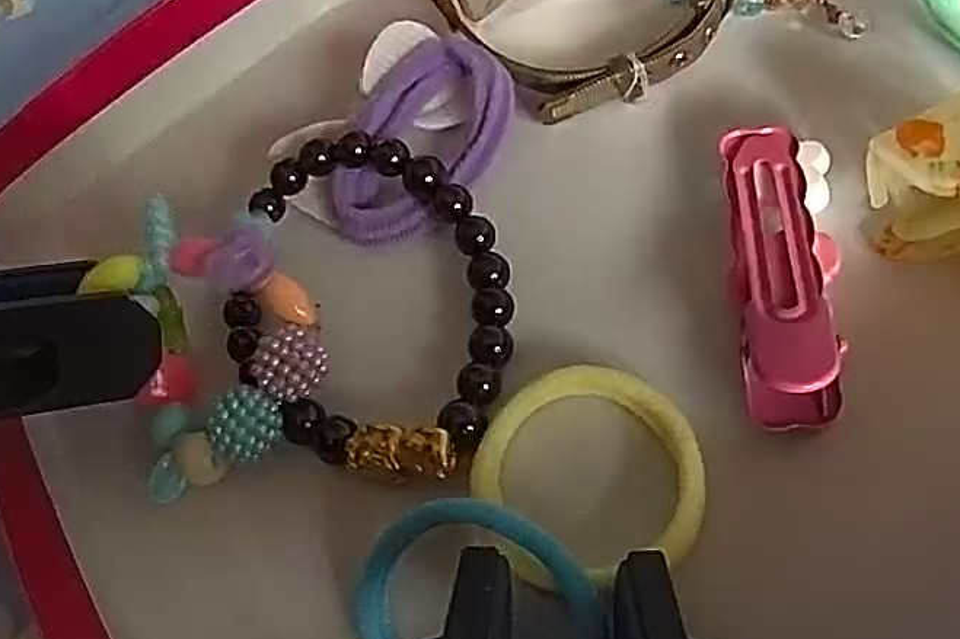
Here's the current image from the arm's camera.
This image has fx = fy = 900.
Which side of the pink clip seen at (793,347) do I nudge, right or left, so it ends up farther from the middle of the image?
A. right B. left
B

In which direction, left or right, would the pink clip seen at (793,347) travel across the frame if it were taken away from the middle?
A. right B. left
A

